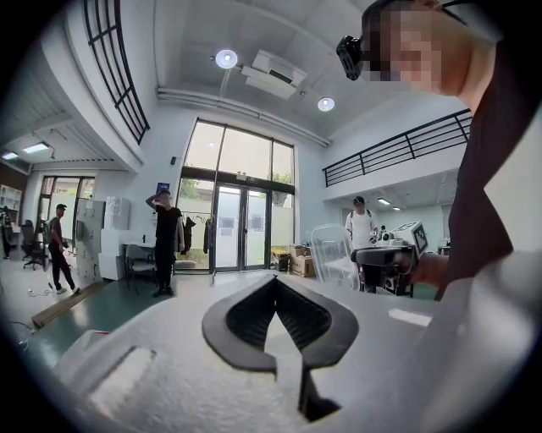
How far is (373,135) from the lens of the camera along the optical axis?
9.994 feet

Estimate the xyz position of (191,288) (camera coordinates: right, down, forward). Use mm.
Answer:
(-1528, 1467, 1989)

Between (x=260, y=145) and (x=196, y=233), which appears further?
(x=260, y=145)

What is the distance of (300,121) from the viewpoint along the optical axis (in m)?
4.253

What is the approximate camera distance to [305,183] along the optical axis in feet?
14.224

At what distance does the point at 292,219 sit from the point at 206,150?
341.3 cm

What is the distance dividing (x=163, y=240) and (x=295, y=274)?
317.3 centimetres

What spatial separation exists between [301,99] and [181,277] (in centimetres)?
636.6

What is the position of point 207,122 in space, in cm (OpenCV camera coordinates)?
(-205.0, -284.4, 329.3)

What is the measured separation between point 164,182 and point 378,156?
576.9 cm

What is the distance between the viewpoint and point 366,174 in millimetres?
3311

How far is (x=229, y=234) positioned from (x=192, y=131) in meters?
3.173

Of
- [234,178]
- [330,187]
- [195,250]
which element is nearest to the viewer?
[195,250]

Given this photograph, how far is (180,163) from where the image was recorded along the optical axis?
266.5 cm

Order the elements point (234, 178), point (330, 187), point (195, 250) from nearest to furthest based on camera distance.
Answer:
point (195, 250)
point (234, 178)
point (330, 187)

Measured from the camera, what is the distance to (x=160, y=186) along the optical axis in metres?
2.373

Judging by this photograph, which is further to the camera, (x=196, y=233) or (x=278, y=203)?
(x=278, y=203)

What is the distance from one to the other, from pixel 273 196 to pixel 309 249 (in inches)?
76.66

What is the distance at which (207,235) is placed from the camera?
8.402ft

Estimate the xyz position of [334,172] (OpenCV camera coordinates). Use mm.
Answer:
(2346, -1468, 4400)

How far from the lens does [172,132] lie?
254.8cm

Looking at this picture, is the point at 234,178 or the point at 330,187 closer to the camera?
the point at 234,178

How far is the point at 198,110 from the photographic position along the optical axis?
2.908 meters
